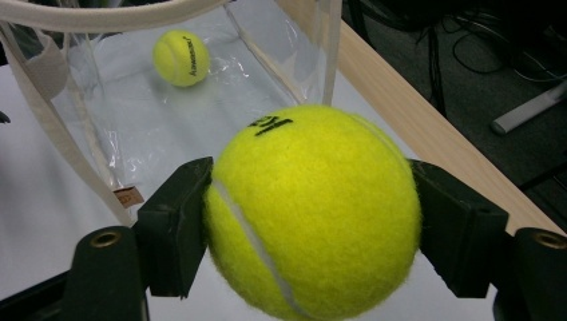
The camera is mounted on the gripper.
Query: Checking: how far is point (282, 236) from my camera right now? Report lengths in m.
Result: Looks like 0.066m.
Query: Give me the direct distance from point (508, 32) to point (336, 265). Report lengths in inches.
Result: ~74.6in
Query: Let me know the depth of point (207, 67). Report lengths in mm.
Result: 369mm.
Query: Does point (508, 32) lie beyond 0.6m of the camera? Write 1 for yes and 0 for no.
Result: 1
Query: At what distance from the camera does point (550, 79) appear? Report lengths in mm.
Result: It's 1347mm away.
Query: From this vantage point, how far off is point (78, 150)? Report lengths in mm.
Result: Somewhere near 200mm.
